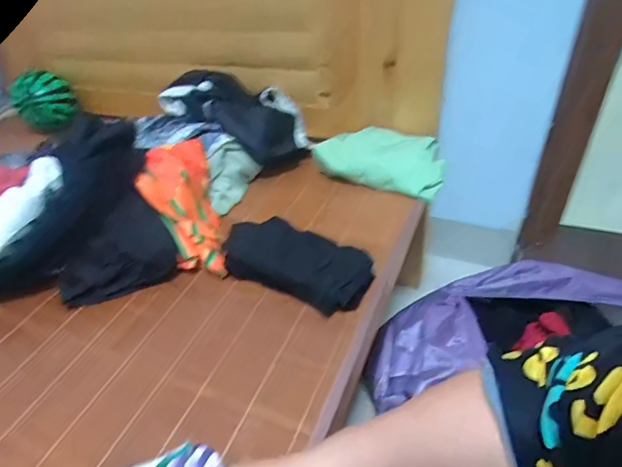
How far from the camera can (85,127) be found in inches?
27.83

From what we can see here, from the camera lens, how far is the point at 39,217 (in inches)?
22.42

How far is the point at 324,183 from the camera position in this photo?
778 millimetres

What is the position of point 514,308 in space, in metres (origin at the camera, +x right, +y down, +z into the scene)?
(0.390, 0.144, 0.823)

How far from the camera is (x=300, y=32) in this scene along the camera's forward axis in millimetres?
910

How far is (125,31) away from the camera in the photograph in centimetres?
112.6

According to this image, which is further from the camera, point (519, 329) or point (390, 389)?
point (519, 329)

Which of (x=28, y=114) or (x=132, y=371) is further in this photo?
(x=28, y=114)

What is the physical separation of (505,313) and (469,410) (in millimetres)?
582

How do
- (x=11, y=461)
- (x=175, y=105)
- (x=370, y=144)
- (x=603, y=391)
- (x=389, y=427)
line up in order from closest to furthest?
(x=603, y=391), (x=389, y=427), (x=11, y=461), (x=370, y=144), (x=175, y=105)

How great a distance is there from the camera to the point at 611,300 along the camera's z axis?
2.545 feet

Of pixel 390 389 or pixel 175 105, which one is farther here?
pixel 175 105

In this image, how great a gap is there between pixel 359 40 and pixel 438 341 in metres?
0.574

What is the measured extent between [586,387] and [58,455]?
49.7 cm

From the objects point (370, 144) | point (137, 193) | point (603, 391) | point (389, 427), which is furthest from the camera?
point (370, 144)

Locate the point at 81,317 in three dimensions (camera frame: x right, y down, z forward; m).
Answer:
(-0.314, 0.115, 0.579)

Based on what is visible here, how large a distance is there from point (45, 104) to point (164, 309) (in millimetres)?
821

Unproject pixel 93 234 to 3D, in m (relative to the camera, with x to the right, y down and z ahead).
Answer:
(-0.310, 0.002, 0.602)

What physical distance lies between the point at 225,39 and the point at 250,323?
784 millimetres

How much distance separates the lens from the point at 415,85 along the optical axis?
856mm

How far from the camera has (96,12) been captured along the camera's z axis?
1.109 metres

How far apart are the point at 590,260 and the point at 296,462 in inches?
53.52

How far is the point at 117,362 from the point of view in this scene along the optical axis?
20.81 inches
